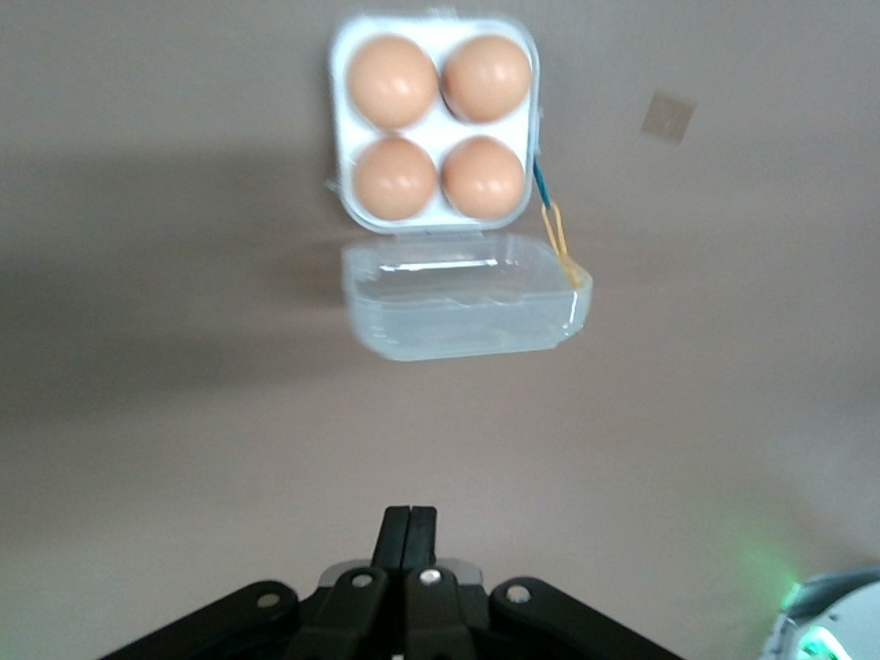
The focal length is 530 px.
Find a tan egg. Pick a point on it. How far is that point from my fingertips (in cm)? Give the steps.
Where the fingertips would meet: pixel (410, 537), depth ~ 16.4 cm
Tan egg: pixel (484, 179), depth ~ 26.0 cm
Forward = object depth - fingertip depth = 26.0 - 16.4 = 9.6 cm
Right of the fingertips ~ 3.0 cm
Down from the fingertips ~ -13.9 cm
Straight-line distance = sqrt(forward**2 + right**2 + down**2) = sqrt(9.6**2 + 3.0**2 + (-13.9)**2) = 17.2 cm
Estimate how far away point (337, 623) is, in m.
0.098
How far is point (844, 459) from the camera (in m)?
0.505
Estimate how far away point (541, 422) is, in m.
0.411
